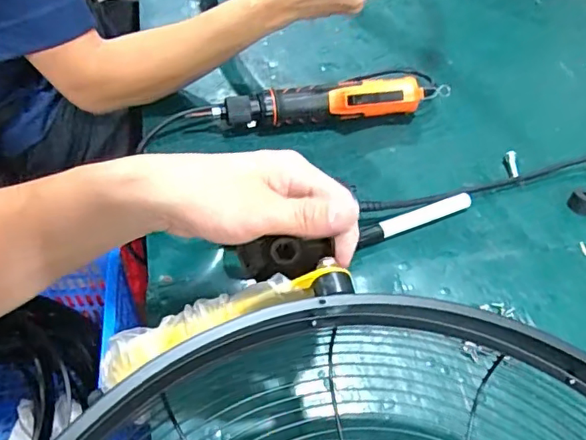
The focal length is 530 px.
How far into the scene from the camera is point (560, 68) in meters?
0.70

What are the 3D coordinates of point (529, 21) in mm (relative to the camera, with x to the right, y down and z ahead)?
(349, -294, 789)

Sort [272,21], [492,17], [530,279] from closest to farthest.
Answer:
[530,279]
[272,21]
[492,17]

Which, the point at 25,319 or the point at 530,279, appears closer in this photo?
the point at 530,279

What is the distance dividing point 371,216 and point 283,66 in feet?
0.91

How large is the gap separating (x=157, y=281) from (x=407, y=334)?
0.23 m

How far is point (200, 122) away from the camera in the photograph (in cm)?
58.4

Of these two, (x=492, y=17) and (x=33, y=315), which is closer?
(x=492, y=17)

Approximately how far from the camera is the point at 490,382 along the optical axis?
0.36m

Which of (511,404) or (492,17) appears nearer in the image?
(511,404)

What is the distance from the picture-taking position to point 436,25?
0.77 meters

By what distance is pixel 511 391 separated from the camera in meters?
0.36

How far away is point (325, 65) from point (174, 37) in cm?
21.8

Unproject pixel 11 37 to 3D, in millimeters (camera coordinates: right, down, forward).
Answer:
(-278, -180, 523)

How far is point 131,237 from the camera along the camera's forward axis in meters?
0.37

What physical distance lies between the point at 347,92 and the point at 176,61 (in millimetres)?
187

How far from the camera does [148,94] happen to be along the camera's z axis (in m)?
0.59

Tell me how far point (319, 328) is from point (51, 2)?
0.42 metres

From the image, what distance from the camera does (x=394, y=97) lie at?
599 millimetres

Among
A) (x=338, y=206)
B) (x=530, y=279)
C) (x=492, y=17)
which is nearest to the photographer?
(x=338, y=206)

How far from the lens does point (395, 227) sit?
0.51 meters

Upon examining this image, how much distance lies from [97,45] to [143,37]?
0.160 ft

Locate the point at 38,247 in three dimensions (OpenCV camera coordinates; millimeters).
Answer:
(-165, 18, 344)
